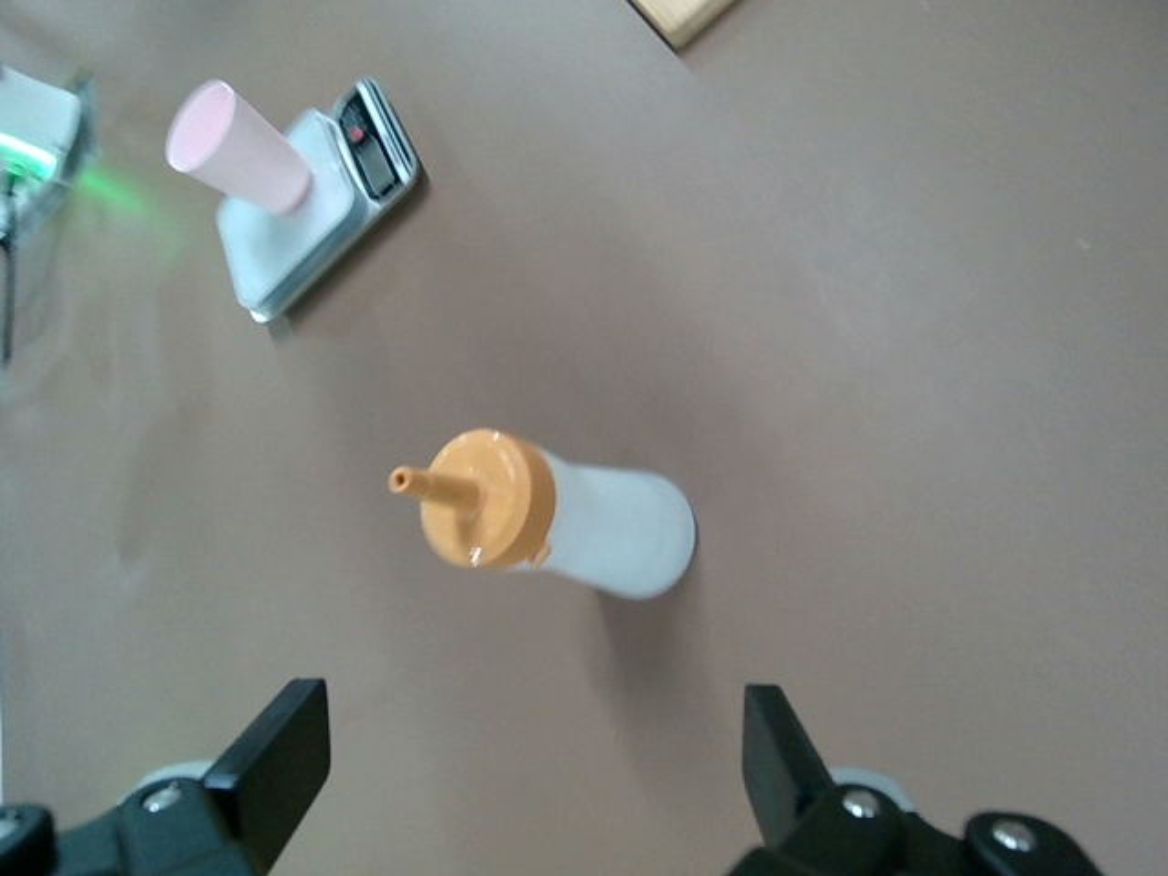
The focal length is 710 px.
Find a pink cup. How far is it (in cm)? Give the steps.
Position in the image: (221, 141)
Edge pixels: (211, 185), (267, 123)
Apparent size = √((267 - 211)² + (185 - 123)²) = 84 px
Physical size ≈ 6.5 cm
Distance from the camera = focal length · physical size / apparent size = 710 · 6.5 / 84 = 54.9 cm
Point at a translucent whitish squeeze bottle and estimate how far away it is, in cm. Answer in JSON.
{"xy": [504, 502], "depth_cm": 25.8}
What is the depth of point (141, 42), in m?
0.942
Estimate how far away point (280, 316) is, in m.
0.630
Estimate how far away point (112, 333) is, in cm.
78.0
